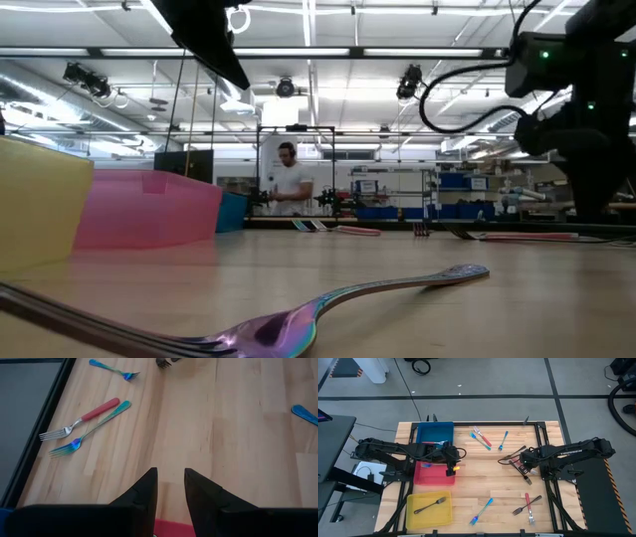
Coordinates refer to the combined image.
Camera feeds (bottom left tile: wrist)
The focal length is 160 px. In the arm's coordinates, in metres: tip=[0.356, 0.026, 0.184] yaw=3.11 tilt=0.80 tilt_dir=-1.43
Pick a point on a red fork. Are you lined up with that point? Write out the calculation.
Red fork: at (81, 420)
Going straight down, the gripper lands at: (186, 505)
Offset right in the picture ≈ -0.225 m
Offset up in the picture ≈ 0.187 m
Picture right, in the arm's axes = (cos(yaw), sin(yaw)) = (cos(3.11), sin(3.11)) = (-1.000, 0.032)
Picture up, in the arm's axes = (-sin(yaw), cos(yaw)) = (-0.032, -1.000)
Move = offset right × picture right + offset up × picture up = -0.225 × (-1.000, 0.032) + 0.187 × (-0.032, -1.000) = (0.219, -0.194) m
Target = tip + move = (0.356, 0.026) + (0.219, -0.194) = (0.575, -0.168) m
Length of the move = √(0.219² + (-0.194)²) = 0.293 m
Lined up (within 0.02 m)? 0.293 ≥ 0.02, so no
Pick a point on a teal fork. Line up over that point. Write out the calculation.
Teal fork: at (76, 443)
Going straight down, the gripper lands at: (186, 505)
Offset right in the picture ≈ -0.230 m
Offset up in the picture ≈ 0.132 m
Picture right, in the arm's axes = (cos(yaw), sin(yaw)) = (cos(3.11), sin(3.11)) = (-1.000, 0.032)
Picture up, in the arm's axes = (-sin(yaw), cos(yaw)) = (-0.032, -1.000)
Move = offset right × picture right + offset up × picture up = -0.230 × (-1.000, 0.032) + 0.132 × (-0.032, -1.000) = (0.226, -0.139) m
Target = tip + move = (0.356, 0.026) + (0.226, -0.139) = (0.582, -0.113) m
Length of the move = √(0.226² + (-0.139)²) = 0.265 m
Lined up to begin with (within 0.02 m)? 0.265 ≥ 0.02, so no
